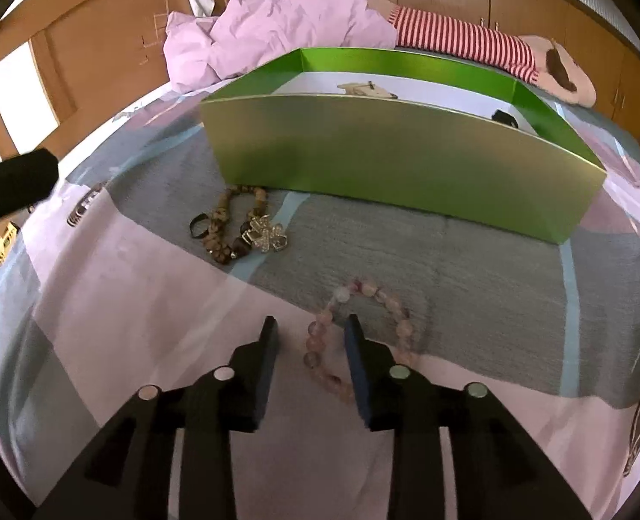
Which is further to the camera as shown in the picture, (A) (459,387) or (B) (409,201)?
(B) (409,201)

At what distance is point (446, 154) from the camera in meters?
0.123

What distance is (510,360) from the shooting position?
0.101 m

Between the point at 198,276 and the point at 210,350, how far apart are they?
0.048 m

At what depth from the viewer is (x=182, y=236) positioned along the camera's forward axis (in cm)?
16.8

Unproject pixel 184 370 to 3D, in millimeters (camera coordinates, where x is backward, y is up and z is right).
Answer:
(-113, -56, -68)

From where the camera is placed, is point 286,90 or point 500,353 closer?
point 500,353

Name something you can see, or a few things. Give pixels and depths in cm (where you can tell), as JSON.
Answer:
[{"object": "bedsheet", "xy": [124, 320], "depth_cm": 13.0}, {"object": "green box", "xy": [402, 166], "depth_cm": 14.0}, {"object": "pink bead bracelet", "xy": [404, 329]}]

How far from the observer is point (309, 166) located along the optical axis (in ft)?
0.524

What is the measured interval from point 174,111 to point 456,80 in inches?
17.32

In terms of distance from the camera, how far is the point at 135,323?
12.9cm

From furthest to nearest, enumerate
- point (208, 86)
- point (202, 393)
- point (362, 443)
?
point (208, 86)
point (362, 443)
point (202, 393)

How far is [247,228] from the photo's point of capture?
0.161m

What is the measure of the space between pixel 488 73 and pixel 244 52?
439mm

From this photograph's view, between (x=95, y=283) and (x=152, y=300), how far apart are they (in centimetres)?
7.2

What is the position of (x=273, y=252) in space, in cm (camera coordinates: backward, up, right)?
(-15.3, 0.5, -2.7)

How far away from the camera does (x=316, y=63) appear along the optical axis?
0.848 ft

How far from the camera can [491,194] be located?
131mm
